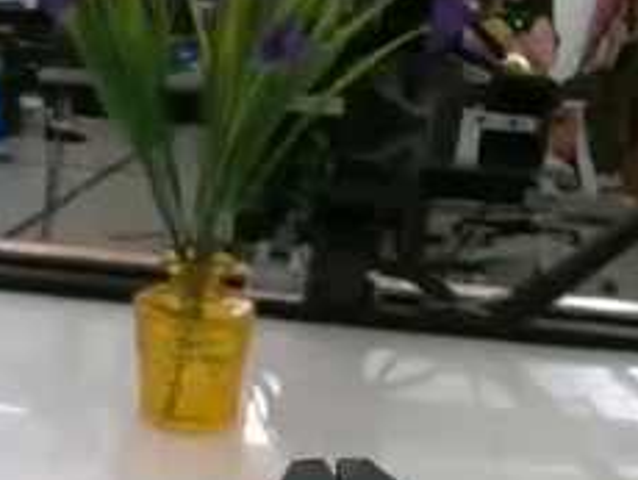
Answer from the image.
If air were blown at the yellow vase from the outside inward toward the photo's middle, which way would the yellow vase be pushed, left or right?
Right.
Does the yellow vase lie within pixel columns 0 to width / 2?
Yes.
